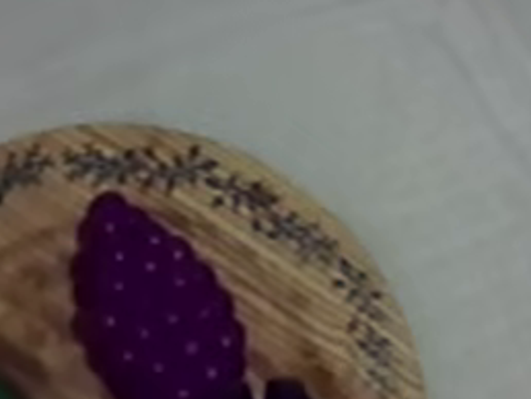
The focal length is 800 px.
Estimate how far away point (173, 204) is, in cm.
42.2
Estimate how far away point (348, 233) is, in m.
0.433
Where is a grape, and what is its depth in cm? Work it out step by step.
Pixel: (151, 307)
Edge pixels: (85, 353), (208, 267)
Apparent size = √((208 − 85)² + (353 − 267)²) = 150 px
Real size ≈ 7.4 cm
Depth = focal length × real size ÷ apparent size = 800 × 7.4 ÷ 150 = 39.5 cm
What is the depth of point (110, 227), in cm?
38.7
